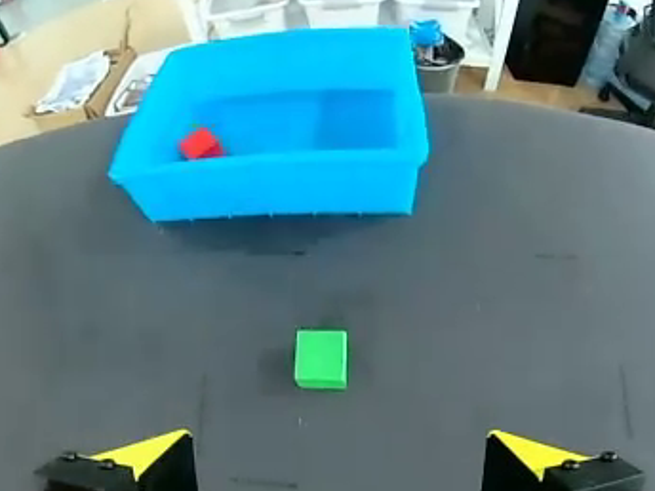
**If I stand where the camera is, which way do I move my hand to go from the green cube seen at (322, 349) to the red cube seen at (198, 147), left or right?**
Left

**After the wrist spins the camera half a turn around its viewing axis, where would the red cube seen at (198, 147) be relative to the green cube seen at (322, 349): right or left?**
Right

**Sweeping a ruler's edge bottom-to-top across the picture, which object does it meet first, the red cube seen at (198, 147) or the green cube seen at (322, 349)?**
The green cube

